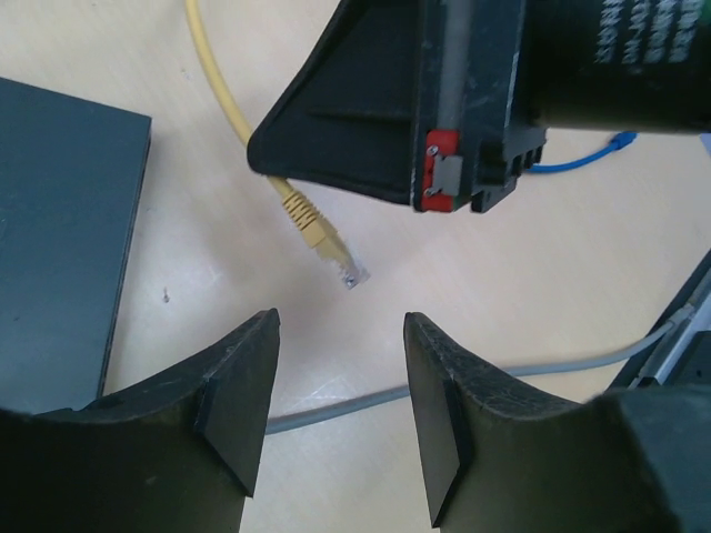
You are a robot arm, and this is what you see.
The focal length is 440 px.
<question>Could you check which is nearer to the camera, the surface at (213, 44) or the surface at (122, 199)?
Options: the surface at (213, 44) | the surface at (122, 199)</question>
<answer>the surface at (122, 199)</answer>
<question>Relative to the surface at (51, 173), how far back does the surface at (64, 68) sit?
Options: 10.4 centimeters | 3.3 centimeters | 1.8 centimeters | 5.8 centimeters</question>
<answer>3.3 centimeters</answer>
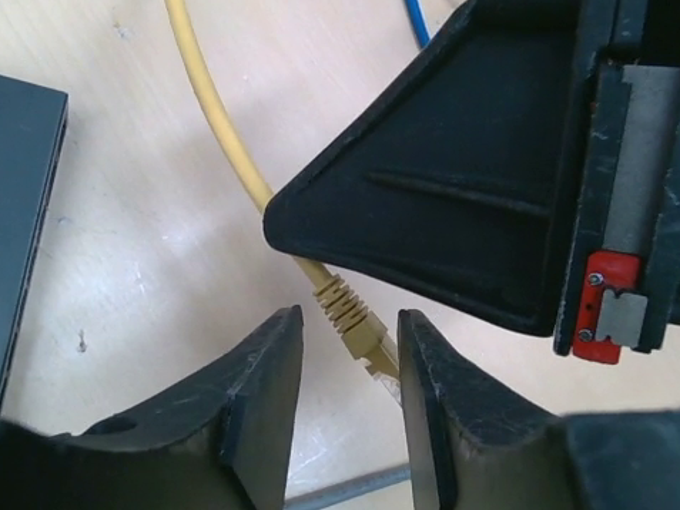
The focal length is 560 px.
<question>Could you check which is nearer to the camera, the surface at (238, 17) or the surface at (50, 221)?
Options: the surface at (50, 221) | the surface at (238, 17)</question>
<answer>the surface at (50, 221)</answer>
